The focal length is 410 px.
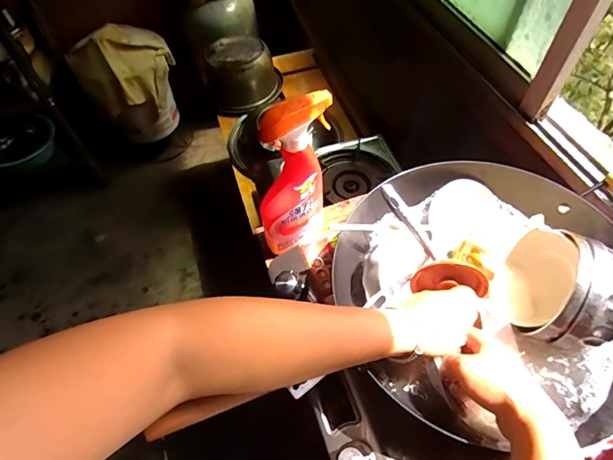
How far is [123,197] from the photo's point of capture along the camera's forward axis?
1.72 m

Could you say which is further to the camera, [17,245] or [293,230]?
[17,245]

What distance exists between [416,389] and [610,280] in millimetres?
219

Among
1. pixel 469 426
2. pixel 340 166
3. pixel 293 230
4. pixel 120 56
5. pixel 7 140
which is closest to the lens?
pixel 469 426

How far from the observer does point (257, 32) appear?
186.3cm

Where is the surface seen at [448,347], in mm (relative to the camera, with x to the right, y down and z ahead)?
(139, 115, 403)

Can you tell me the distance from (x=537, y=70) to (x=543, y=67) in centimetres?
2.2

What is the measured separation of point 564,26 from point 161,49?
4.539 feet

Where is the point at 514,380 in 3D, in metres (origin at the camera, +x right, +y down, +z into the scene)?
(0.175, 0.127, 0.347)

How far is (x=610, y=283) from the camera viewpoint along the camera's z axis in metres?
0.40

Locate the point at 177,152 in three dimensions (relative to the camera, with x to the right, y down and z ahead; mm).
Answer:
(-583, -349, 1858)

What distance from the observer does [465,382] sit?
360 millimetres

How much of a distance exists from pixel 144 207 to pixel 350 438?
4.928 ft

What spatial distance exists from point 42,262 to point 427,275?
1.71 metres

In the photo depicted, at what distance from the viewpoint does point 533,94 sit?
694 mm

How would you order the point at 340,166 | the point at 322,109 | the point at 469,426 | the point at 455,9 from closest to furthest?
the point at 469,426 < the point at 322,109 < the point at 455,9 < the point at 340,166

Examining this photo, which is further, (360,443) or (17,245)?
(17,245)

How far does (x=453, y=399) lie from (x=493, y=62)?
76.5 centimetres

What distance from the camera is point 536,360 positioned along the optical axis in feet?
1.49

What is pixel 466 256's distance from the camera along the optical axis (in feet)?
1.62

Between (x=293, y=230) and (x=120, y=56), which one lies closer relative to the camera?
(x=293, y=230)

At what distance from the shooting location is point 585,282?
1.341 ft

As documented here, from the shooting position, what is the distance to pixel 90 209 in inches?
67.23
